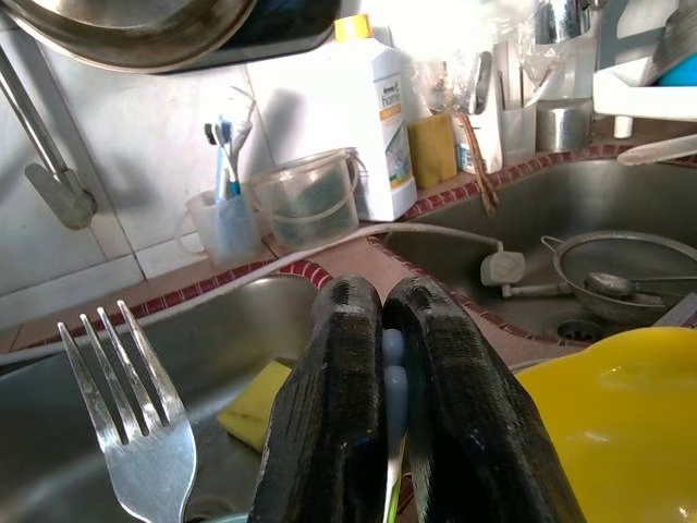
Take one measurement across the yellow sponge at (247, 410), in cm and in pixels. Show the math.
True size: about 8.3 cm
Opposite edges: (238, 438), (263, 368)
Apparent size = sqrt((263 - 238)^2 + (438 - 368)^2) = 74 px
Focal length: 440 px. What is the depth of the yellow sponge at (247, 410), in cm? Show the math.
Depth = focal length * true size / apparent size = 440 * 8.3 / 74 = 49.4 cm
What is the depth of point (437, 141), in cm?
60.7
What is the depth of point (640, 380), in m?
0.19
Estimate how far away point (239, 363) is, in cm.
51.7
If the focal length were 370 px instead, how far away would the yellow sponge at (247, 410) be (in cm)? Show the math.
Depth = focal length * true size / apparent size = 370 * 8.3 / 74 = 41.5 cm
